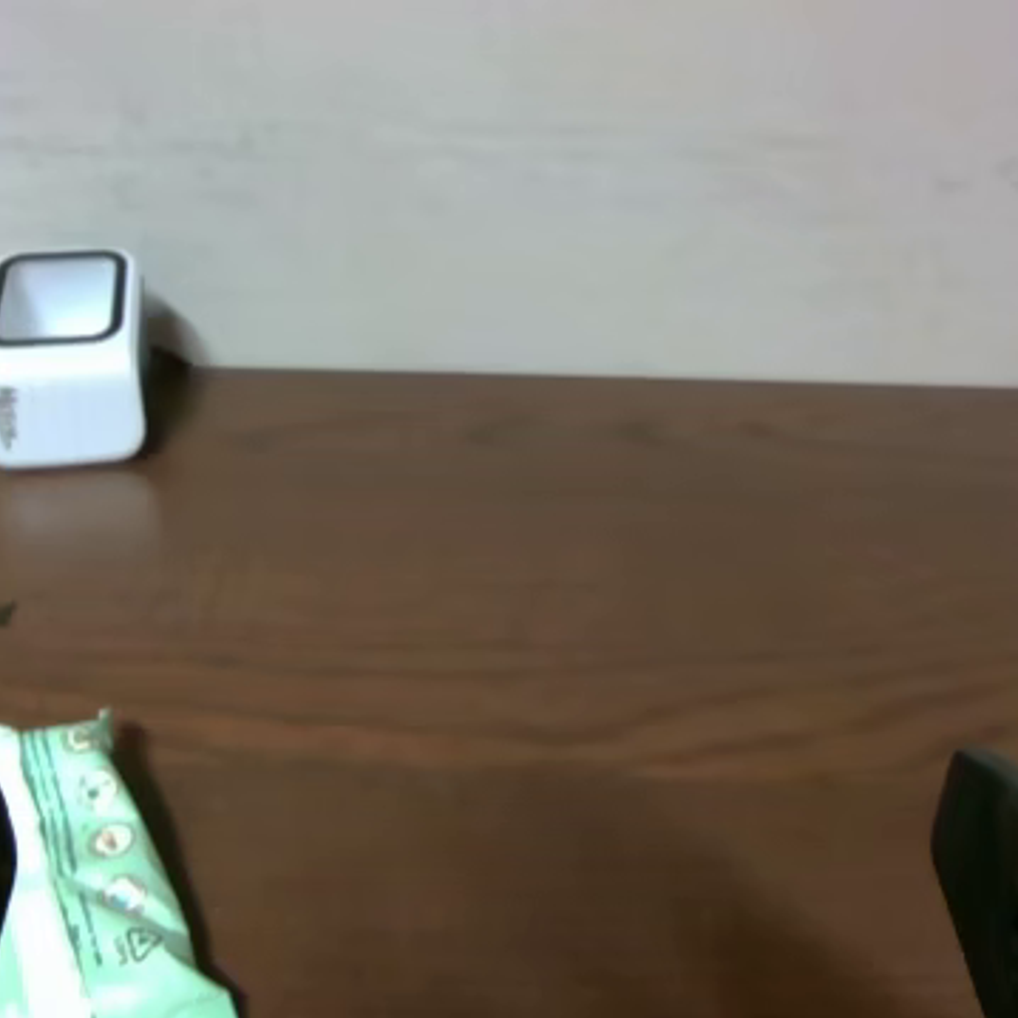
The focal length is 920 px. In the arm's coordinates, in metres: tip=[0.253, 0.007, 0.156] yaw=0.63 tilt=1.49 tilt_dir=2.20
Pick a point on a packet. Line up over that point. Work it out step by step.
Packet: pixel (97, 954)
Going straight down, the gripper lands: below the picture
Gap right in the picture ≈ -0.092 m
Gap up in the picture ≈ 0.081 m
Picture right, in the arm's axes = (cos(yaw), sin(yaw)) = (cos(0.63), sin(0.63)) = (0.808, 0.589)
Picture up, in the arm's axes = (-sin(yaw), cos(yaw)) = (-0.589, 0.808)
Move = gap right × picture right + gap up × picture up = -0.092 × (0.808, 0.589) + 0.081 × (-0.589, 0.808) = (-0.122, 0.011) m
New position = tip + move = (0.253, 0.007) + (-0.122, 0.011) = (0.131, 0.018) m
Distance to move = √((-0.122)² + 0.011²) = 0.122 m
Lined up before the move (within 0.02 m)? 0.122 ≥ 0.02, so no
